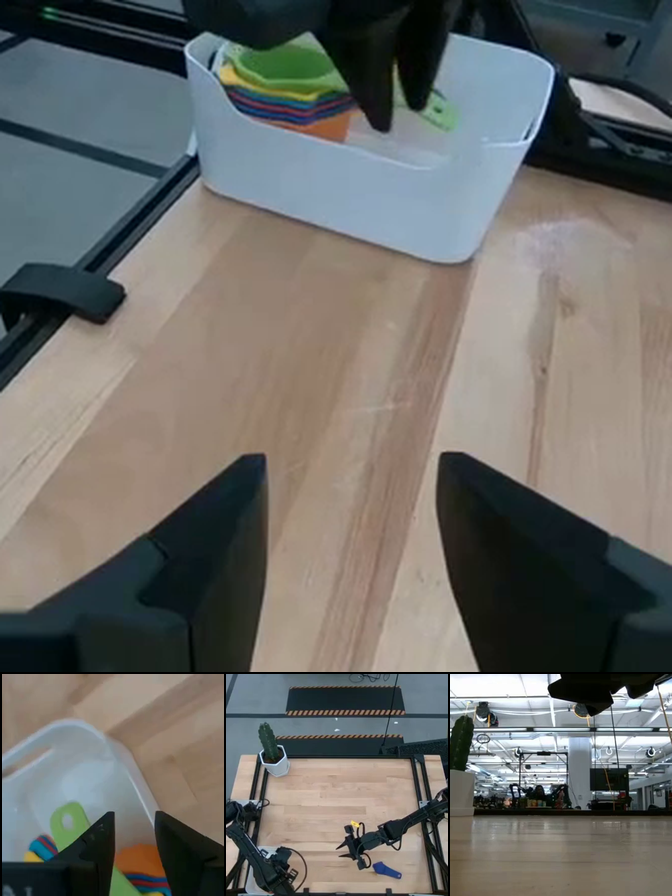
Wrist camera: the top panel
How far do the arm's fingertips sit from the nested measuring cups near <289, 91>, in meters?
0.308
